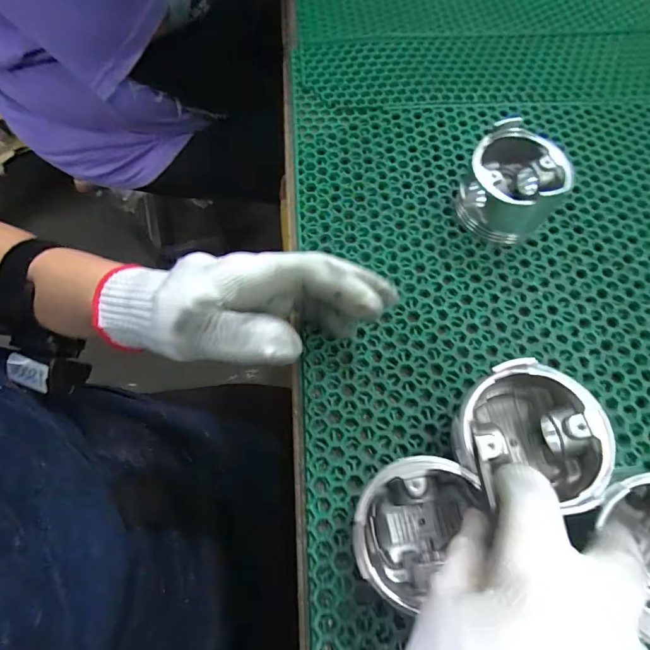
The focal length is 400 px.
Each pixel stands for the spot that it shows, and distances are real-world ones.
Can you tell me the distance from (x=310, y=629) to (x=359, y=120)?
39.1 cm

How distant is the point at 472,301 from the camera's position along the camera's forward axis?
0.300 metres

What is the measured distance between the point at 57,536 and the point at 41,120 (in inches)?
23.11

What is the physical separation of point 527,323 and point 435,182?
0.142m

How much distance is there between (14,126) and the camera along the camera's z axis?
22.71 inches

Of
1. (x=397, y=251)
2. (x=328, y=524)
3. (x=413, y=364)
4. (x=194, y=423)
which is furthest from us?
(x=194, y=423)

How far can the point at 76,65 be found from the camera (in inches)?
16.60

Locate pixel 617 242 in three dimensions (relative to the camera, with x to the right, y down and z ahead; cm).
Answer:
(23.5, -6.7, 32.1)

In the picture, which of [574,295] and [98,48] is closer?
[574,295]

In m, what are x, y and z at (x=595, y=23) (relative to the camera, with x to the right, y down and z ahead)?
(0.297, -0.331, 0.439)

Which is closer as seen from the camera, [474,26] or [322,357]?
[322,357]

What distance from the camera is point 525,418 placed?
241 mm

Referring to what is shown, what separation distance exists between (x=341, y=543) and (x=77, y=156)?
2.177 ft

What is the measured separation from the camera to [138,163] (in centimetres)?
63.4

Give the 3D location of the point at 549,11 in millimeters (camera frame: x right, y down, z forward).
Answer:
(258, -361, 460)

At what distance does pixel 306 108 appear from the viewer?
0.380 m

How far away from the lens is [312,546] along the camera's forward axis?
0.775 feet

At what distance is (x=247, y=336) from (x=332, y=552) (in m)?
0.140

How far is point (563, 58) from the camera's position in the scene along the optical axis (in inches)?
16.12

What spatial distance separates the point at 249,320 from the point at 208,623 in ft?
0.886

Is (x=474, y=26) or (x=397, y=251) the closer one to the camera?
(x=397, y=251)

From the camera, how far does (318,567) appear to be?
9.13 inches

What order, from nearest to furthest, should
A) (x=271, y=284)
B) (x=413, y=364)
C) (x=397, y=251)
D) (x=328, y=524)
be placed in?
(x=271, y=284)
(x=328, y=524)
(x=413, y=364)
(x=397, y=251)
